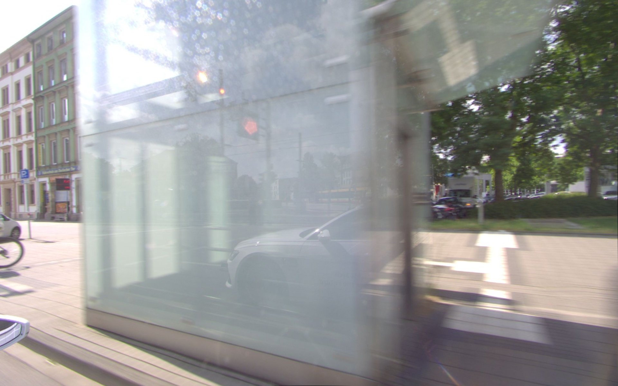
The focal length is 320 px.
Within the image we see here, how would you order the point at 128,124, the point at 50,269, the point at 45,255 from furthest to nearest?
the point at 45,255 → the point at 50,269 → the point at 128,124

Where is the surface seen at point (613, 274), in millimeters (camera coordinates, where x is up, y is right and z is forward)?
(-1326, 5533, 5745)

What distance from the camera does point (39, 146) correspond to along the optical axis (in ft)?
101

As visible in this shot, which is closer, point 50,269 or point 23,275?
point 23,275

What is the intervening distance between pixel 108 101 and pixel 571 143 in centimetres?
3576

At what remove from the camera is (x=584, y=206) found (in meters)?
20.4

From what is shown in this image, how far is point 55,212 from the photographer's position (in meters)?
29.5

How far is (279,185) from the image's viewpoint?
2.37 metres

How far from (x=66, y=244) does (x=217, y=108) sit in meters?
12.8

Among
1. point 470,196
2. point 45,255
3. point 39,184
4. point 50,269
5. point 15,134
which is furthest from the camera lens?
point 15,134

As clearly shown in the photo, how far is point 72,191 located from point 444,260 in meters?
32.4

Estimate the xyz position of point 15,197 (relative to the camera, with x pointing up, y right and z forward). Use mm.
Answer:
(207, -31185, 33521)

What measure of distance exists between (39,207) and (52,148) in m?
5.95

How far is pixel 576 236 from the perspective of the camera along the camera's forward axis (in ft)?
31.9

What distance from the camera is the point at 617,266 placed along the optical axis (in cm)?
624

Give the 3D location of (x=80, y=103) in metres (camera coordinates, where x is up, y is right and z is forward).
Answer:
(1.04, -2.59, 3.57)

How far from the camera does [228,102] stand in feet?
8.44

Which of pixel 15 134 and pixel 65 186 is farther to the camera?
pixel 15 134

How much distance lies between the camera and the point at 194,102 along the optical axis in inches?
108

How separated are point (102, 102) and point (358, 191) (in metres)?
3.01

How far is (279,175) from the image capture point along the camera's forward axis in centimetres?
236

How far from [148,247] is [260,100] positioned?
1760 mm

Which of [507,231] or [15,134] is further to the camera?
[15,134]
